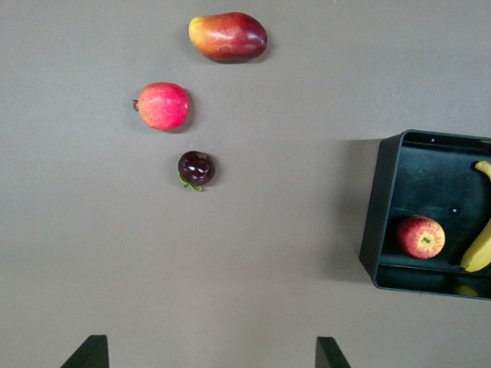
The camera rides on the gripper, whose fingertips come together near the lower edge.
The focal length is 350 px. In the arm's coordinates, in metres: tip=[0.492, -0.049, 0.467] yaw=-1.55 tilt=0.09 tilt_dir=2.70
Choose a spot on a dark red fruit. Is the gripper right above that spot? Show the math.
Dark red fruit: pixel (195, 164)
Going straight down, the gripper lands at: (238, 212)
Offset right in the image ≈ -0.065 m
Offset up in the image ≈ 0.087 m
Image right, in the arm's axes = (cos(yaw), sin(yaw)) = (cos(-1.55), sin(-1.55)) = (0.021, -1.000)
Image up, in the arm's axes = (-sin(yaw), cos(yaw)) = (1.000, 0.021)
Move = offset right · image right + offset up · image up = -0.065 · (0.021, -1.000) + 0.087 · (1.000, 0.021) = (0.086, 0.067) m
Target = tip + move = (0.492, -0.049) + (0.086, 0.067) = (0.578, 0.018) m
Distance to move = √(0.086² + 0.067²) = 0.109 m
Lined up (within 0.02 m)? 0.109 ≥ 0.02, so no
